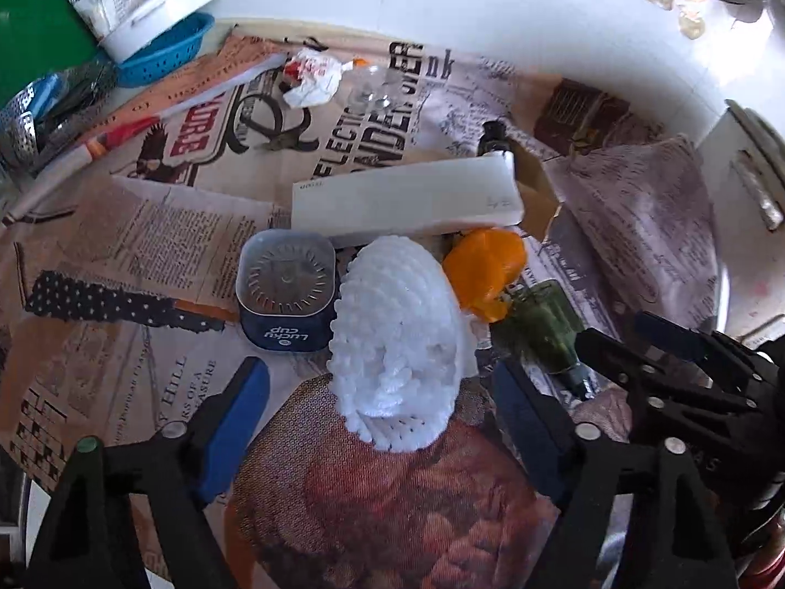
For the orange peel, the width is 4.7 cm.
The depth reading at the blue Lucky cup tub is 16.7 cm.
